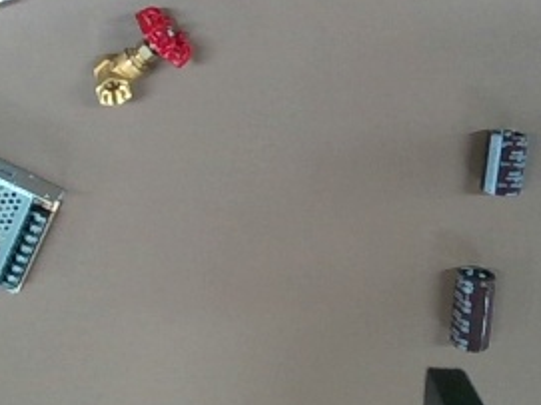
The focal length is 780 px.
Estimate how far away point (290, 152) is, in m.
0.607
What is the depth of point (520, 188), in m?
0.583
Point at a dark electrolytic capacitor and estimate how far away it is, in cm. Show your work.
Location: (474, 284)
Edges: (468, 350), (476, 266)
Span in pixels = sqrt((476 - 468)^2 + (350 - 266)^2) = 84 px
Physical span ≈ 6.7 cm
Depth = focal length * physical span / span in pixels = 780 * 6.7 / 84 = 62.2 cm
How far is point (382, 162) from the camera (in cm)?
60.9
